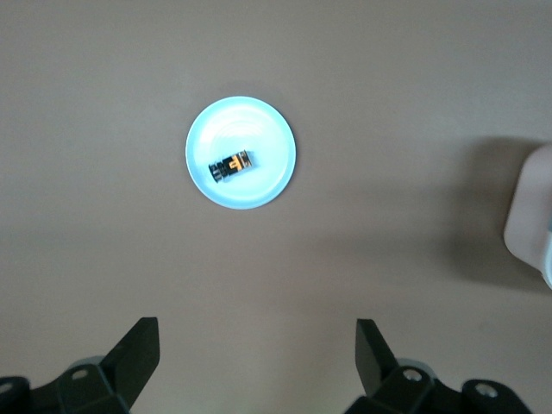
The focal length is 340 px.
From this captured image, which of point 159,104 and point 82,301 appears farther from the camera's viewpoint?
point 82,301

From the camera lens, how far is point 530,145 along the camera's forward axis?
55.1 centimetres

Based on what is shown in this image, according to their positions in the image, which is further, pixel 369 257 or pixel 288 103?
pixel 369 257

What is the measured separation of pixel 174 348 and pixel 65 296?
0.768 feet

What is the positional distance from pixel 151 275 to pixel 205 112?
0.315 metres

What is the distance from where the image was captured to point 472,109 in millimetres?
545

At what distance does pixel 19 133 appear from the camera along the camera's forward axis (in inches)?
23.16

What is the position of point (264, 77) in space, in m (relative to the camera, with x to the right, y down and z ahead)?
(-0.024, -0.221, 0.553)

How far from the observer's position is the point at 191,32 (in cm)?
54.5

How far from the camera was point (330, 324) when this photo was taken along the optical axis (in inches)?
24.53

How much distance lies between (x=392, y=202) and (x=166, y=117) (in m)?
0.415

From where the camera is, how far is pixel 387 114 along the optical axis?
0.553 metres

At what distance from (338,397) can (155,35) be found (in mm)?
735

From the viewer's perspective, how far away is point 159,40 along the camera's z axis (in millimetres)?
550

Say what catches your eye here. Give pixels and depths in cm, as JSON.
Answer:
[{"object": "light blue plate", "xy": [259, 129], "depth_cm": 55.9}, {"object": "orange switch", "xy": [232, 166], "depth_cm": 54.2}]

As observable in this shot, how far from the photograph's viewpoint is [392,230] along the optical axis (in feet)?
1.925

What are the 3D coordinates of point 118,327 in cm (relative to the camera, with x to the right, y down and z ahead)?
(-31.1, 22.7, 64.5)

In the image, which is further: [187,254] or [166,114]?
[187,254]
